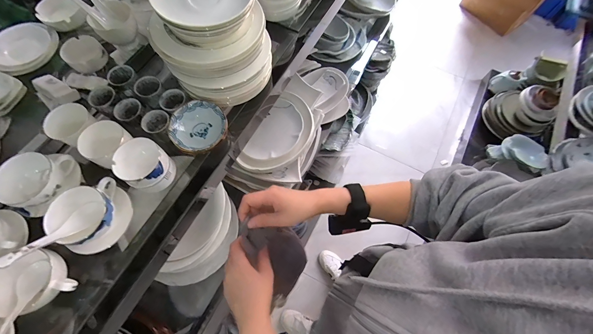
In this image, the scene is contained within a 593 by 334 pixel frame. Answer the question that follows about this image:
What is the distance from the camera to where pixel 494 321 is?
0.17m

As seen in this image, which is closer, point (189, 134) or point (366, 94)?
point (189, 134)

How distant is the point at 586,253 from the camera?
17.4 centimetres

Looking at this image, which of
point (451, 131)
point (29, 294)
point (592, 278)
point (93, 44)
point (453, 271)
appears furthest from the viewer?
point (451, 131)

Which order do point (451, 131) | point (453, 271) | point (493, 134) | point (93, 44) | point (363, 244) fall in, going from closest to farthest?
point (453, 271) → point (93, 44) → point (363, 244) → point (493, 134) → point (451, 131)

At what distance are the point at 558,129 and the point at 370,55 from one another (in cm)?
110.6

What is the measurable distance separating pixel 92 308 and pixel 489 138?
1.79m

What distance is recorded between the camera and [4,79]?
49.9 cm

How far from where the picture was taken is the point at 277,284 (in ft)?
1.46

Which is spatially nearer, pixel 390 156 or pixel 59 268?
pixel 59 268

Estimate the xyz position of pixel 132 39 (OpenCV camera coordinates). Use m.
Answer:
(-0.361, -0.280, 0.568)

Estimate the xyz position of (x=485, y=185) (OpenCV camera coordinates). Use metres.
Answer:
(0.237, 0.023, 0.323)

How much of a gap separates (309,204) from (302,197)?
0.01 metres

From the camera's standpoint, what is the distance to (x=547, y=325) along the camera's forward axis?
0.495ft

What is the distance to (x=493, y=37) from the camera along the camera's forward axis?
197.8 cm

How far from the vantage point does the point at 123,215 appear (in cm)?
44.1

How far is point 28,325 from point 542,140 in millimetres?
2141

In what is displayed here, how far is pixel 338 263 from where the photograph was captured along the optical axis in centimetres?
124.2

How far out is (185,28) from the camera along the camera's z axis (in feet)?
1.27

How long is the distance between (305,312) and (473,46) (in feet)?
7.62

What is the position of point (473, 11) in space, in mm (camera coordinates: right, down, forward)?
(1345, -1181, 1958)

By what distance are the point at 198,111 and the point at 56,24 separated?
0.43 metres

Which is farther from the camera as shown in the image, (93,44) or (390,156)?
(390,156)
